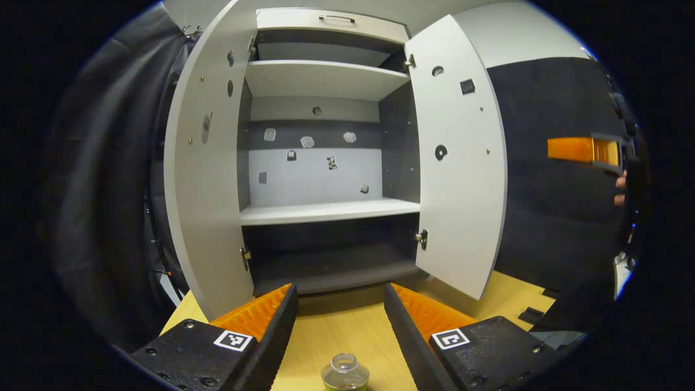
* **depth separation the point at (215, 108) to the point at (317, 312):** 263 millimeters
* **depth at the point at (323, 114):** 687 millimeters
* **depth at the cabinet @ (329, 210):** 508 millimeters
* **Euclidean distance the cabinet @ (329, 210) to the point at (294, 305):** 382 millimeters
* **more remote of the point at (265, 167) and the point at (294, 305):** the point at (265, 167)
